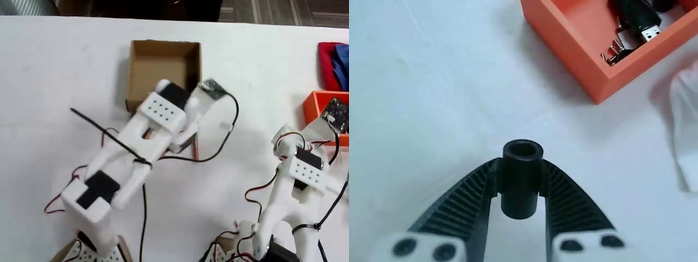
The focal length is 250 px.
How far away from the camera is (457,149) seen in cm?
20.0

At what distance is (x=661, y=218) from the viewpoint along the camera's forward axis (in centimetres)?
16.7

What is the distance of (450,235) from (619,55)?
174 mm

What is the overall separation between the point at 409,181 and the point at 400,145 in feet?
0.103

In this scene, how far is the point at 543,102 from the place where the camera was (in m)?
0.197

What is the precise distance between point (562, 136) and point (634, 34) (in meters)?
0.096

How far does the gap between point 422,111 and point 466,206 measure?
0.468 feet

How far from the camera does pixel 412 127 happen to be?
0.210 m

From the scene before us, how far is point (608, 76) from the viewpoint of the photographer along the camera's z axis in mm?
144

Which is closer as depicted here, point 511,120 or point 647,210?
point 647,210

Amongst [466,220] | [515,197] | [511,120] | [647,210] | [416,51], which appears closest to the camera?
[466,220]

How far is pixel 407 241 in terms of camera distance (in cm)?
7.4

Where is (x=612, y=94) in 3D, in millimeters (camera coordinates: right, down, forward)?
(65, -28, 190)

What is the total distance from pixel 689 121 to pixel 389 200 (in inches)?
9.16

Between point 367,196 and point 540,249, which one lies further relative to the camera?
point 367,196

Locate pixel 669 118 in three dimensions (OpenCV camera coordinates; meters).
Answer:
(0.103, -0.009, 0.180)

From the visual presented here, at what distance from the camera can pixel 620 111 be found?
0.613ft

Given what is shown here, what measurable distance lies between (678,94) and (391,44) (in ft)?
0.806

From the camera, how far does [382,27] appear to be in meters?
0.236

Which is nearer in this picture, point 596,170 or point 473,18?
point 596,170

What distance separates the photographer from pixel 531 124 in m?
0.195

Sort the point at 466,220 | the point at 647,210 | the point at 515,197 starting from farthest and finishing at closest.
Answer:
the point at 647,210
the point at 515,197
the point at 466,220

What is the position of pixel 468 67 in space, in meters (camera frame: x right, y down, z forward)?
(-0.052, -0.055, 0.213)
